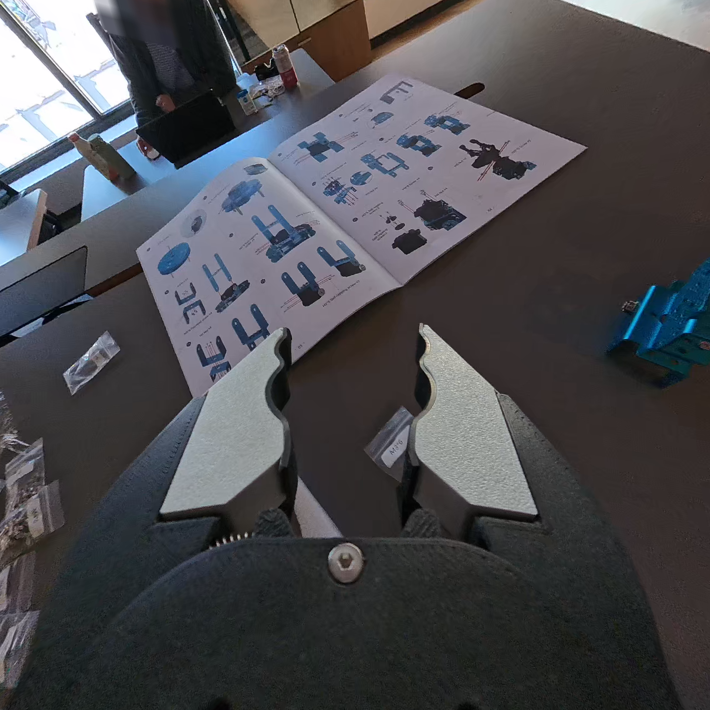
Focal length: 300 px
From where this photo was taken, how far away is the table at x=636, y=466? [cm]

16.9 centimetres.

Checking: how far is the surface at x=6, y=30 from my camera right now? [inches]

78.1 inches.

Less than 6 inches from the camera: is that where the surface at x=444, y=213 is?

No.

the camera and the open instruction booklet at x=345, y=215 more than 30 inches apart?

No.

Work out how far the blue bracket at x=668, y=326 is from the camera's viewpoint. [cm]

16.0 centimetres.

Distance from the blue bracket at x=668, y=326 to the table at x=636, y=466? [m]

0.079 metres.

